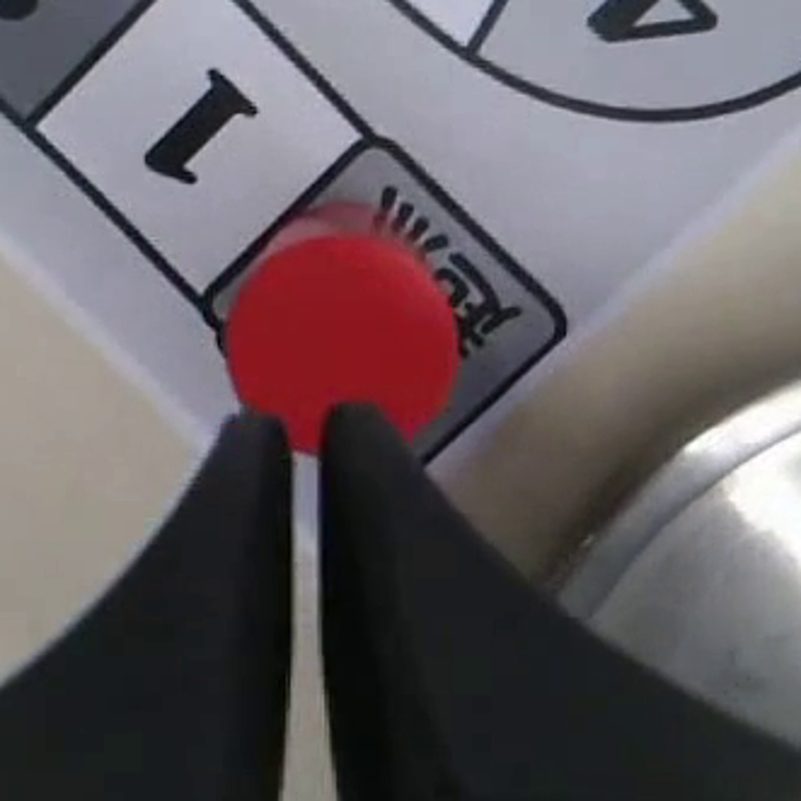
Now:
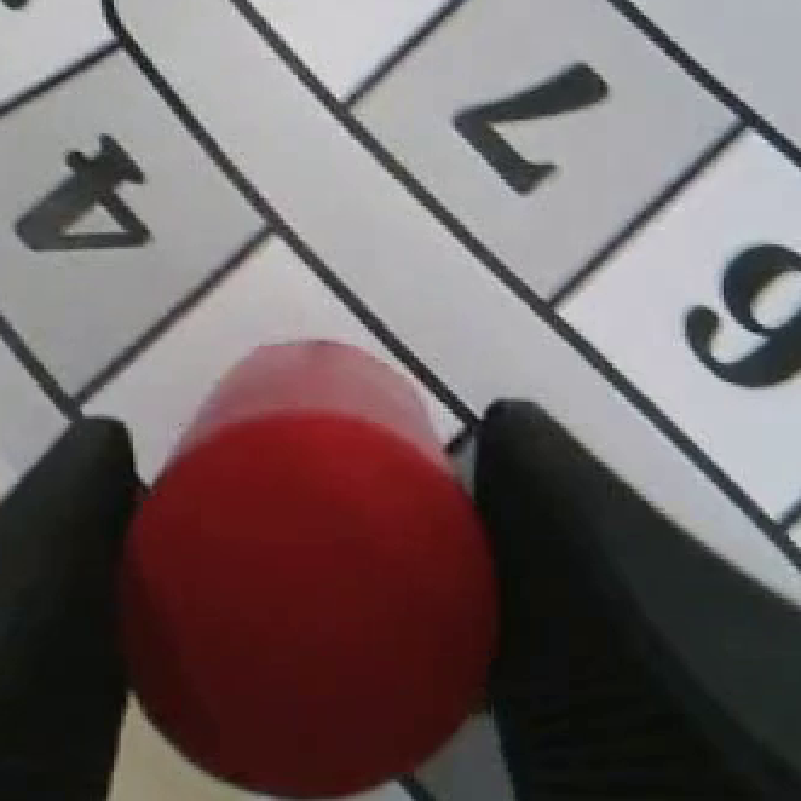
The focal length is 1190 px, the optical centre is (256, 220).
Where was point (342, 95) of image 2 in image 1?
out of view
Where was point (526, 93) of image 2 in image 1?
out of view
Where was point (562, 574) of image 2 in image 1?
on the gripper
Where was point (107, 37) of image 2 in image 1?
out of view
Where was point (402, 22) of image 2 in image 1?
out of view
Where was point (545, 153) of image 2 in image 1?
out of view
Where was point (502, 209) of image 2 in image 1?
out of view
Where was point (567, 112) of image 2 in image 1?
out of view
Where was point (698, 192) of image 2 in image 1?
out of view
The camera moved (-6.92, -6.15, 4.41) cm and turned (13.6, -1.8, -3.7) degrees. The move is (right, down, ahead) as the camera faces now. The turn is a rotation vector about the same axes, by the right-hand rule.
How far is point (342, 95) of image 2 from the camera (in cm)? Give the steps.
Match in image 1: out of view, so can't triangulate
Estimated depth ≈ 19.9 cm
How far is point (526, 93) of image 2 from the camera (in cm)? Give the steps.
Match in image 1: out of view, so can't triangulate
Estimated depth ≈ 19.7 cm
